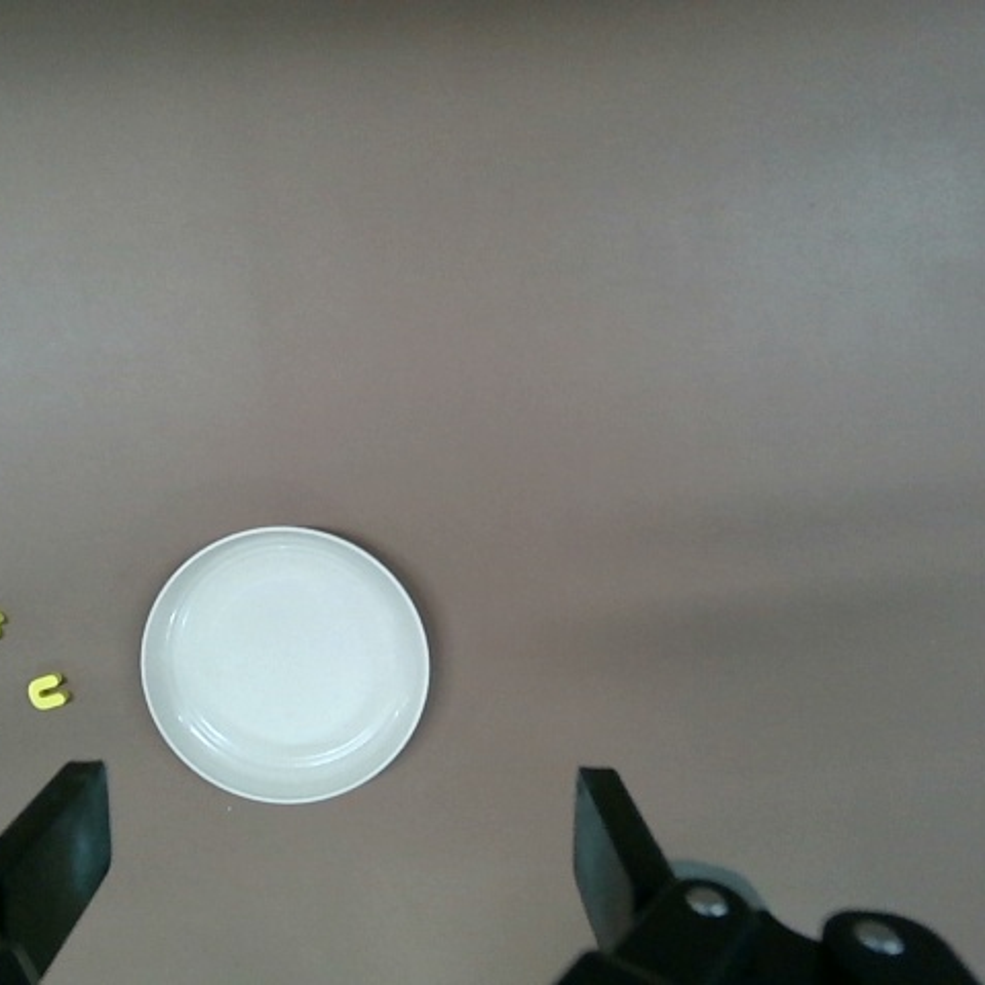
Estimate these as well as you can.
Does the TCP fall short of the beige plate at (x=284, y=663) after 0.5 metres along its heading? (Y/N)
N.
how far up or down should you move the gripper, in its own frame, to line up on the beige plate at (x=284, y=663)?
0.105 metres down.
